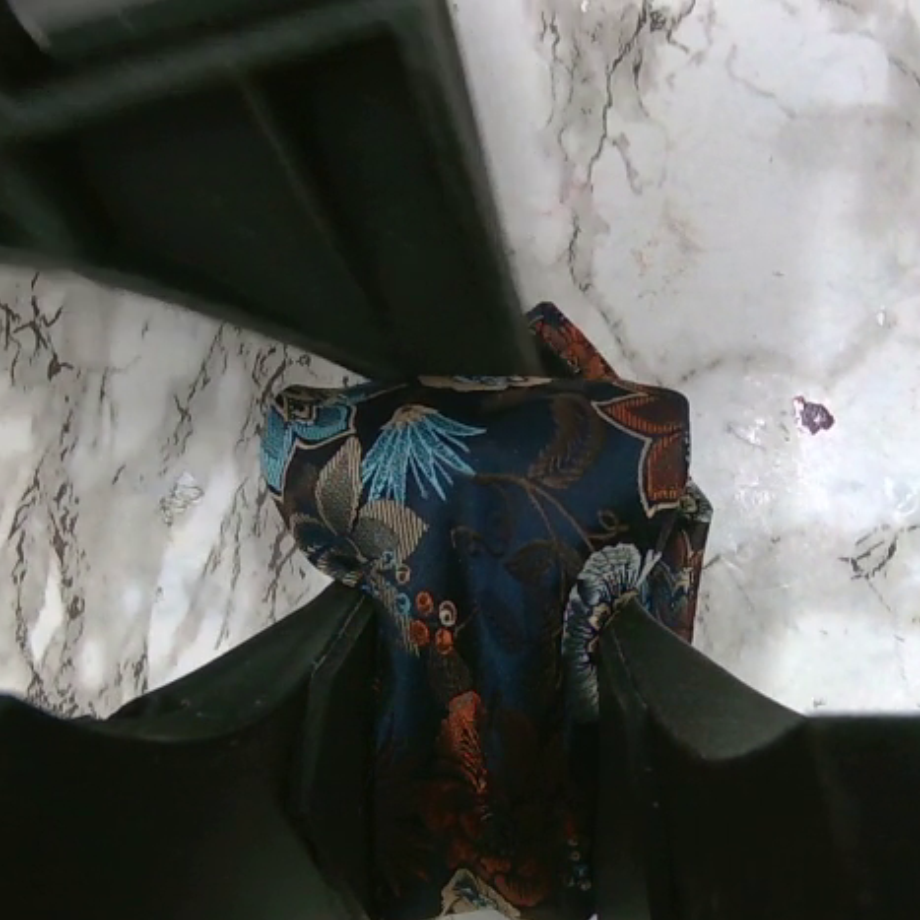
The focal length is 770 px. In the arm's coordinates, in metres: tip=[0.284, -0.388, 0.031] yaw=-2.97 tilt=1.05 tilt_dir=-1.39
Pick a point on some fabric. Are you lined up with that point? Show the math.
Fabric: at (505, 509)
Spot straight below the gripper: (492, 575)
Offset right in the image ≈ 0.004 m
Offset up in the image ≈ 0.006 m
Image right, in the arm's axes = (cos(yaw), sin(yaw)) = (cos(-2.97), sin(-2.97)) = (-0.985, -0.171)
Image up, in the arm's axes = (-sin(yaw), cos(yaw)) = (0.171, -0.985)
Move = offset right · image right + offset up · image up = 0.004 · (-0.985, -0.171) + 0.006 · (0.171, -0.985) = (-0.003, -0.007) m
New position = tip + move = (0.284, -0.388) + (-0.003, -0.007) = (0.281, -0.395) m
Distance to move = √((-0.003)² + (-0.007)²) = 0.008 m
Lined up (within 0.02 m)? 0.008 < 0.02, so yes
